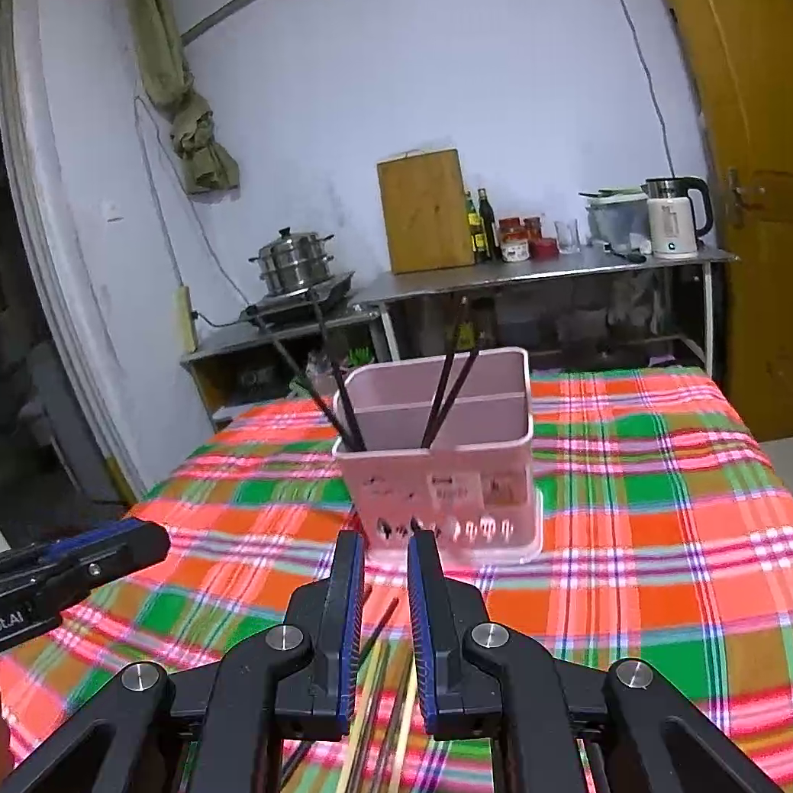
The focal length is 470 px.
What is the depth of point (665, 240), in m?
1.088
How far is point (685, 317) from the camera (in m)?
1.408
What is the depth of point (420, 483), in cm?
33.9
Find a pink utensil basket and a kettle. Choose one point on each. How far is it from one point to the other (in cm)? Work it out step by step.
Pink utensil basket: at (467, 488), depth: about 33.0 cm
Kettle: at (671, 209), depth: about 102.7 cm
Difference across the image: about 99.3 cm
Depth difference = 102.7 - 33.0 = 69.7 cm
Straight-line distance = sqrt(difference across the image^2 + depth difference^2) = sqrt(99.3^2 + 69.7^2) = 121.3 cm
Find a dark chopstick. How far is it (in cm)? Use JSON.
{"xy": [293, 761], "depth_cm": 23.3}
